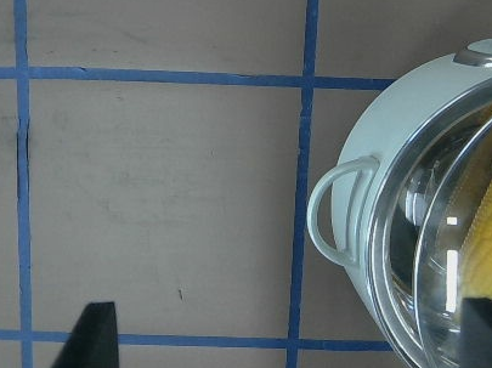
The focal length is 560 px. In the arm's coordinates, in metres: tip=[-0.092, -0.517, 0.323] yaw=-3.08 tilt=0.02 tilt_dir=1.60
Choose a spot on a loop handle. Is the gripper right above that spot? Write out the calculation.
Loop handle: at (334, 207)
Going straight down, the gripper lands at: (255, 129)
Error right in the image ≈ 0.059 m
Error up in the image ≈ -0.052 m
Image right, in the arm's axes = (cos(yaw), sin(yaw)) = (cos(-3.08), sin(-3.08)) = (-0.998, -0.062)
Image up, in the arm's axes = (-sin(yaw), cos(yaw)) = (0.062, -0.998)
Move = error right × image right + error up × image up = 0.059 × (-0.998, -0.062) + (-0.052) × (0.062, -0.998) = (-0.062, 0.048) m
Goal = tip + move = (-0.092, -0.517) + (-0.062, 0.048) = (-0.154, -0.469) m
Distance to move = √((-0.062)² + 0.048²) = 0.078 m
Lined up (within 0.02 m)? 0.078 ≥ 0.02, so no
